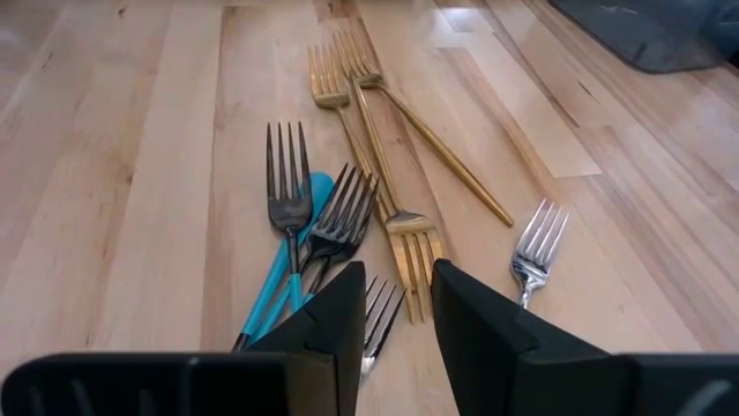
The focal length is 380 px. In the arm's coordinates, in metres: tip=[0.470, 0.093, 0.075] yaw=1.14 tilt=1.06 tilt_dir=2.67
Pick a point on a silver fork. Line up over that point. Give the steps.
Silver fork: at (537, 246)
Going straight down, the gripper lands at: (376, 366)
Error right in the image ≈ 0.097 m
Error up in the image ≈ 0.072 m
Image right, in the arm's axes = (cos(yaw), sin(yaw)) = (cos(1.14), sin(1.14)) = (0.418, 0.909)
Image up, in the arm's axes = (-sin(yaw), cos(yaw)) = (-0.909, 0.418)
Move = error right · image right + error up · image up = 0.097 · (0.418, 0.909) + 0.072 · (-0.909, 0.418) = (-0.025, 0.118) m
Goal = tip + move = (0.470, 0.093) + (-0.025, 0.118) = (0.445, 0.211) m
Distance to move = √((-0.025)² + 0.118²) = 0.121 m
Already lined up (within 0.02 m)? 0.121 ≥ 0.02, so no
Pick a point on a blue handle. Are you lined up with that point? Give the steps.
Blue handle: at (321, 183)
Going straight down, the gripper lands at: (376, 366)
Error right in the image ≈ -0.035 m
Error up in the image ≈ 0.106 m
Image right, in the arm's axes = (cos(yaw), sin(yaw)) = (cos(1.14), sin(1.14)) = (0.418, 0.909)
Image up, in the arm's axes = (-sin(yaw), cos(yaw)) = (-0.909, 0.418)
Move = error right · image right + error up · image up = -0.035 · (0.418, 0.909) + 0.106 · (-0.909, 0.418) = (-0.111, 0.012) m
Goal = tip + move = (0.470, 0.093) + (-0.111, 0.012) = (0.359, 0.105) m
Distance to move = √((-0.111)² + 0.012²) = 0.112 m
Lined up (within 0.02 m)? 0.112 ≥ 0.02, so no
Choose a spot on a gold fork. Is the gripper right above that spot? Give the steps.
Gold fork: at (371, 80)
Going straight down, the gripper lands at: (376, 366)
Error right in the image ≈ -0.004 m
Error up in the image ≈ 0.226 m
Image right, in the arm's axes = (cos(yaw), sin(yaw)) = (cos(1.14), sin(1.14)) = (0.418, 0.909)
Image up, in the arm's axes = (-sin(yaw), cos(yaw)) = (-0.909, 0.418)
Move = error right · image right + error up · image up = -0.004 · (0.418, 0.909) + 0.226 · (-0.909, 0.418) = (-0.207, 0.091) m
Goal = tip + move = (0.470, 0.093) + (-0.207, 0.091) = (0.263, 0.184) m
Distance to move = √((-0.207)² + 0.091²) = 0.226 m
Lined up (within 0.02 m)? 0.226 ≥ 0.02, so no
